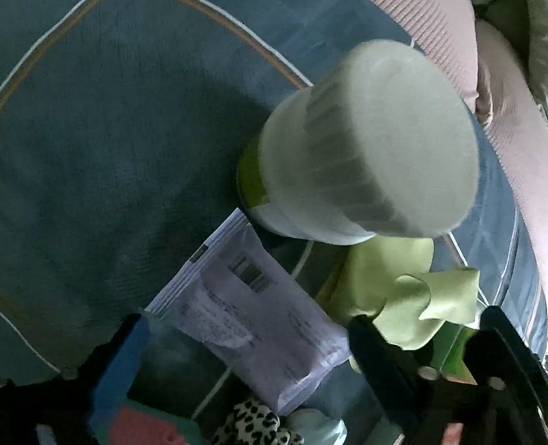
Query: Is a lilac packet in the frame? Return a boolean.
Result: True
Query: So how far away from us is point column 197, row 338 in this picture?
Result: 4.5 in
